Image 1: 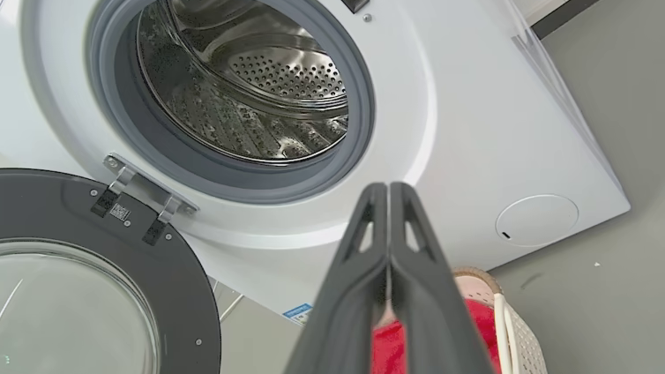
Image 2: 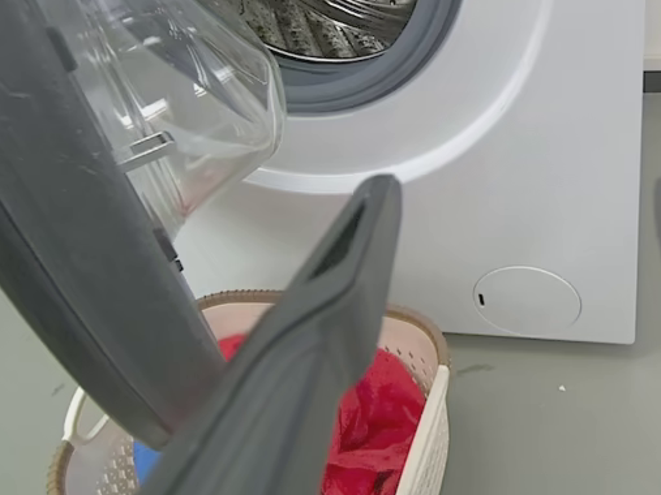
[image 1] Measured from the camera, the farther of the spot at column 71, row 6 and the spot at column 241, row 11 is the spot at column 241, row 11.
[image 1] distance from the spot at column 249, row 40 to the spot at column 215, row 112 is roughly 161 mm
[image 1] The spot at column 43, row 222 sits 550 mm from the camera.
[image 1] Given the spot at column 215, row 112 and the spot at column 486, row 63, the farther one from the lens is the spot at column 215, row 112.
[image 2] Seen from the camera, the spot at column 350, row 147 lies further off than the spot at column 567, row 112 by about 131 mm.
